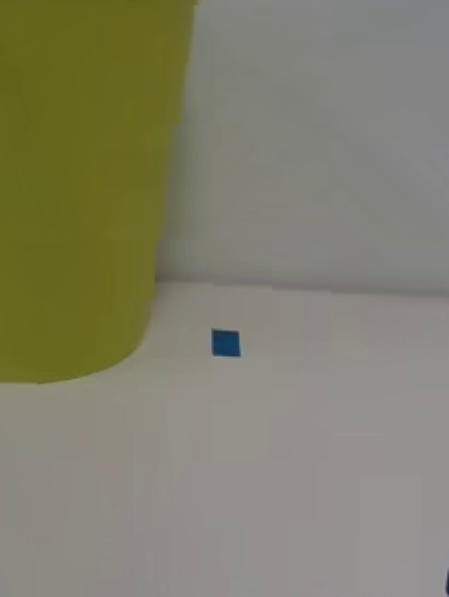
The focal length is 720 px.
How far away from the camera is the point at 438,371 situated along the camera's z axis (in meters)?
0.500

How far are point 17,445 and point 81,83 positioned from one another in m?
0.188

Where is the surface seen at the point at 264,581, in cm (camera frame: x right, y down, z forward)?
(1.7, 12.2, 30.3)

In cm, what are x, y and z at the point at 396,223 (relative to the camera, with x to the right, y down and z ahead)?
(13.7, -5.9, 59.3)

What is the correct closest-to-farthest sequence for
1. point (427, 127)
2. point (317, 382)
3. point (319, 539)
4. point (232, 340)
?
1. point (319, 539)
2. point (317, 382)
3. point (232, 340)
4. point (427, 127)

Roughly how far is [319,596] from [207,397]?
0.162m

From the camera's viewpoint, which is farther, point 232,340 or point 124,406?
point 232,340

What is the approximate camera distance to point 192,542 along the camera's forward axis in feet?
1.047

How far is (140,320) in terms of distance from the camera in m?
0.481

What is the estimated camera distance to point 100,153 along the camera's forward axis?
38.3cm

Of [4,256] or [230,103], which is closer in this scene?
[4,256]

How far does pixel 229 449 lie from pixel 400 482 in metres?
0.092

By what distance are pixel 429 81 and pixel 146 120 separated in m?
0.249

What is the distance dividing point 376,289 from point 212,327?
0.548ft

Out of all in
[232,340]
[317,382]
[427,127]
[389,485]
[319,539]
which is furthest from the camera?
[427,127]

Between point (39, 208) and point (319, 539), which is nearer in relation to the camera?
point (319, 539)

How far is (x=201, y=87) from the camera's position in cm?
53.8

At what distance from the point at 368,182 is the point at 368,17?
0.390ft

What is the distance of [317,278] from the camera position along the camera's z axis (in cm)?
61.1

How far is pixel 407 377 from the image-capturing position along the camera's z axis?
1.597ft

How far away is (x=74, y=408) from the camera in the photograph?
0.412m

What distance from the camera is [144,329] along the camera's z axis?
497mm

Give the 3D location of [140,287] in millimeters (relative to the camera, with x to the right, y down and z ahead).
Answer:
(-54, -7, 465)
